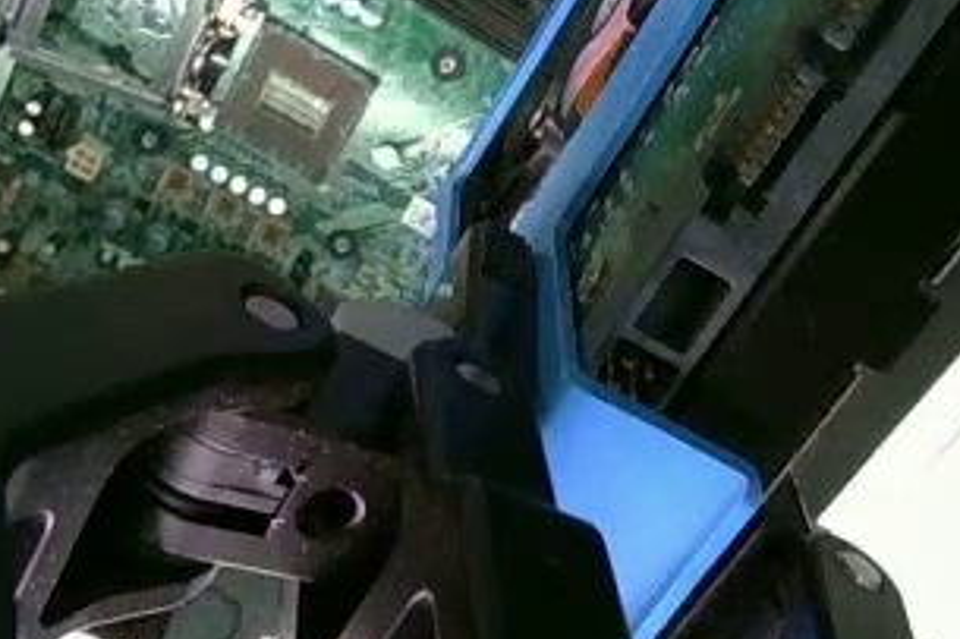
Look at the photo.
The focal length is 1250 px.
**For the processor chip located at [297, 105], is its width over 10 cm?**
No.

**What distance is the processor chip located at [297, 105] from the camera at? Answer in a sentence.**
It's about 42.5 cm away.

